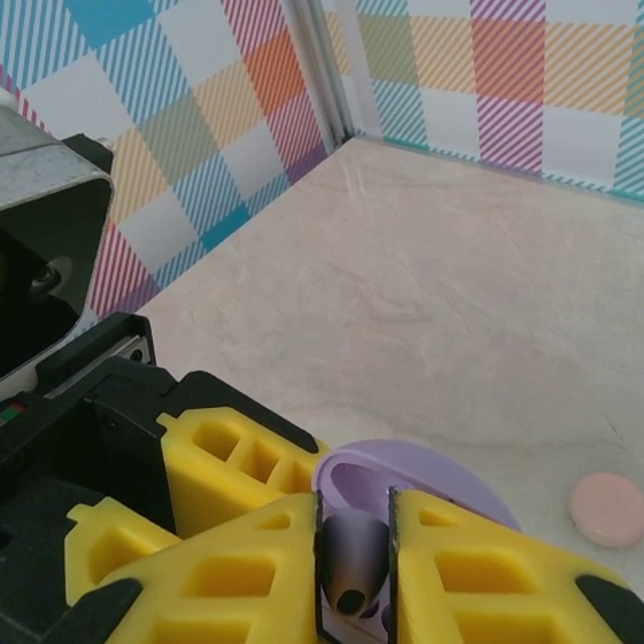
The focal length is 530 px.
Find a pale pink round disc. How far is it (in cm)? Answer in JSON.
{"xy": [611, 513], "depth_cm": 34.7}
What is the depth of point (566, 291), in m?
0.504
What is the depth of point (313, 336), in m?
0.549
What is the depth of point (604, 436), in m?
0.401
